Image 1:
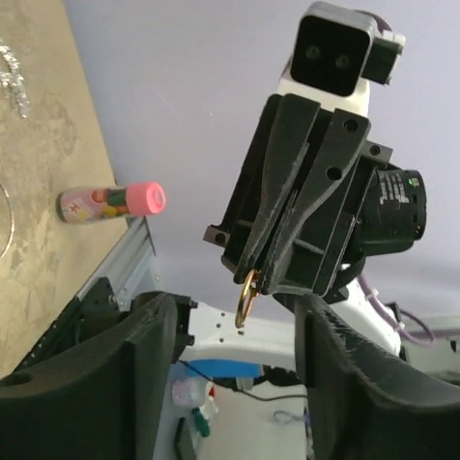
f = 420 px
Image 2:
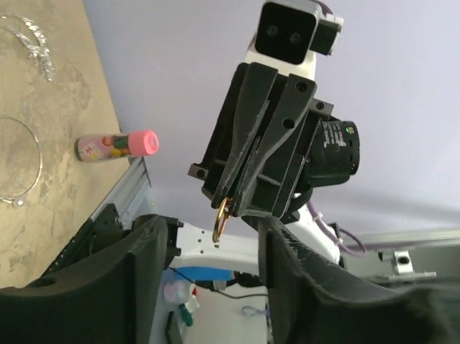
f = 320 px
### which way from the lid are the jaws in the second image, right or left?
right

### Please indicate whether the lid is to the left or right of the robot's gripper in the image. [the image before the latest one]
left

